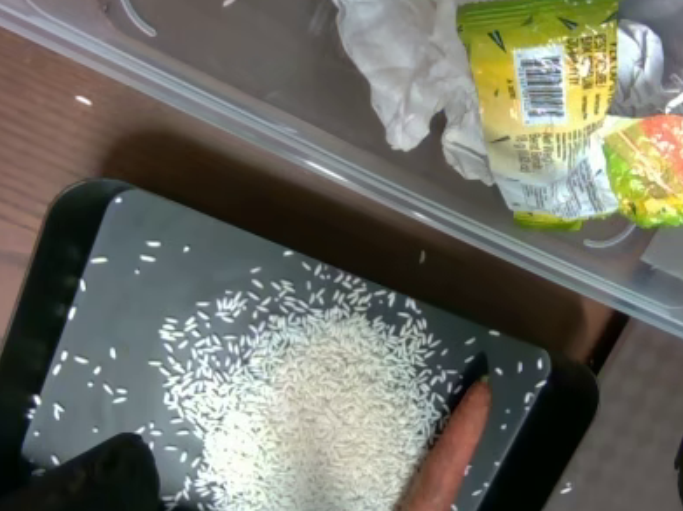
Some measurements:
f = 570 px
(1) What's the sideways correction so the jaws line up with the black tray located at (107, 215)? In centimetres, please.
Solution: Left by 14.3 cm.
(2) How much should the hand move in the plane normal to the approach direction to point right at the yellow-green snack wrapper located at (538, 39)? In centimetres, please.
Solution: Right by 4.6 cm and up by 5.4 cm.
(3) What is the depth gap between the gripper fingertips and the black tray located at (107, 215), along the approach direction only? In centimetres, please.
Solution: Around 17.7 cm.
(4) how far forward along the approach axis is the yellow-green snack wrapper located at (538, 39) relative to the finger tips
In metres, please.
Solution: Around 0.147 m.
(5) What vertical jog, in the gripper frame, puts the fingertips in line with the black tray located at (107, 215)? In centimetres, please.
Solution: Down by 2.5 cm.
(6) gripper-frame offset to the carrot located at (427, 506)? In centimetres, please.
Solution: Right by 0.8 cm, down by 18.7 cm and forward by 15.0 cm.
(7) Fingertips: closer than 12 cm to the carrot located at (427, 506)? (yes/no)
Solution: No.
